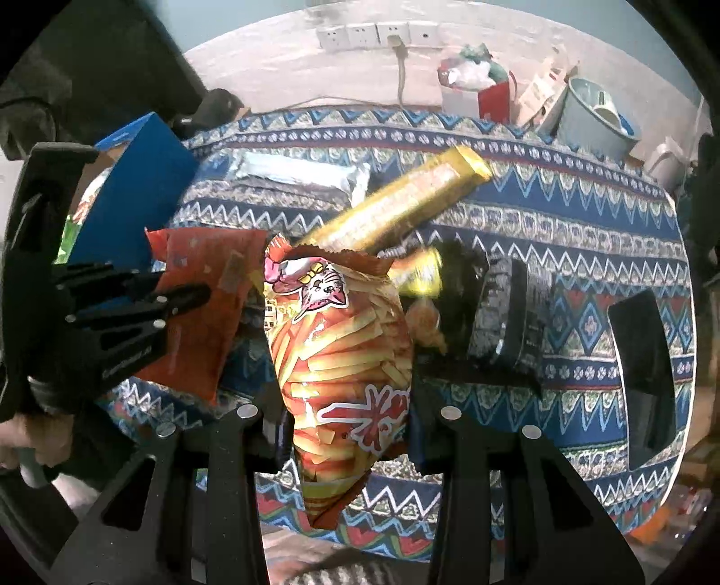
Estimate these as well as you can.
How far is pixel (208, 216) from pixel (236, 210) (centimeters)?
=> 3.3 cm
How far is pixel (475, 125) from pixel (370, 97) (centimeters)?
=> 65.9 cm
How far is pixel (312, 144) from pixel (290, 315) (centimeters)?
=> 23.2 cm
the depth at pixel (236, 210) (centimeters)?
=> 24.9 cm
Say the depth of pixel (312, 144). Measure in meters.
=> 0.255 m
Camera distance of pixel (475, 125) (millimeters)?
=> 215 mm
